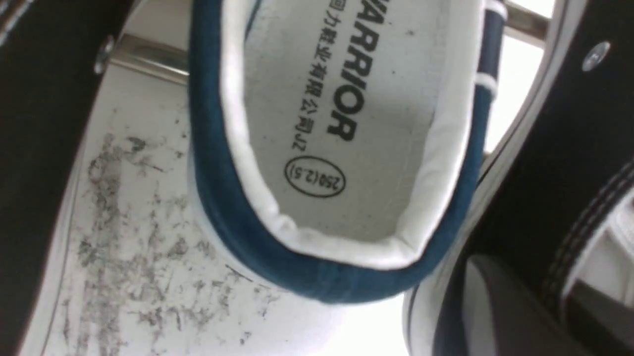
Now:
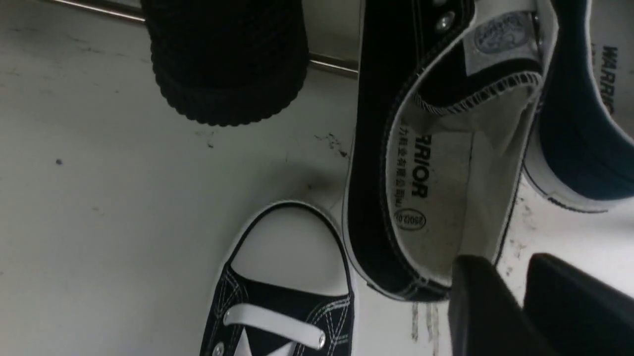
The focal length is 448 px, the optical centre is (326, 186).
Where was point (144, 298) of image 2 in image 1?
out of view
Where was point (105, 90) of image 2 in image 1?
out of view
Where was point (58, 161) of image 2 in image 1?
out of view
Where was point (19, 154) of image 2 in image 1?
out of view
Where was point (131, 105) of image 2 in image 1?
out of view
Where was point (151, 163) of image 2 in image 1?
out of view
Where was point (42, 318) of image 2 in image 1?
out of view
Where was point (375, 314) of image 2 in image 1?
out of view
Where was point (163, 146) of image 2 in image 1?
out of view
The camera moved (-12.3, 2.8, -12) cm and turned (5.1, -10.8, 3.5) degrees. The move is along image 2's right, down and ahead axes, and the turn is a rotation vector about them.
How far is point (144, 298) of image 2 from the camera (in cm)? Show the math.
In image 1: out of view, so can't triangulate
Depth by eye: about 30.7 cm
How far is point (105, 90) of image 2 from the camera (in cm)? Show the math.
In image 1: out of view, so can't triangulate
Depth by eye: about 33.9 cm
